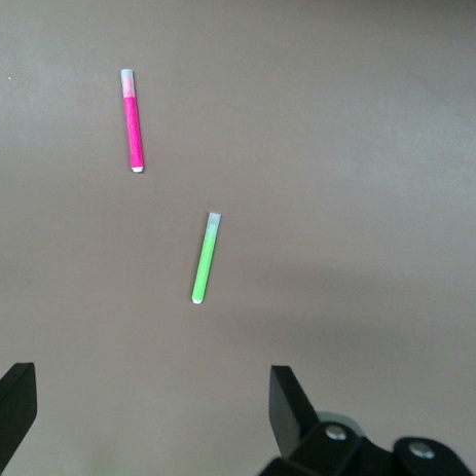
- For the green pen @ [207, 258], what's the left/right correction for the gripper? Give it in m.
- Right by 0.048 m.
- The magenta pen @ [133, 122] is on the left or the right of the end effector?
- Left.
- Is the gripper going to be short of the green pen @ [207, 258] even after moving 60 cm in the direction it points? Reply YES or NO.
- NO.
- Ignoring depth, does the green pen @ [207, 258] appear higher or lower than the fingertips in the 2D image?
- Higher.
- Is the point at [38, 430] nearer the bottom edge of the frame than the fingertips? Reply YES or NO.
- YES.
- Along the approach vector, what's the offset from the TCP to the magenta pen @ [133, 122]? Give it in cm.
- 38.8 cm.
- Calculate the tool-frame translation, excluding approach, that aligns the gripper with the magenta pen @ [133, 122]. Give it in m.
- Left by 0.053 m / up by 0.160 m.
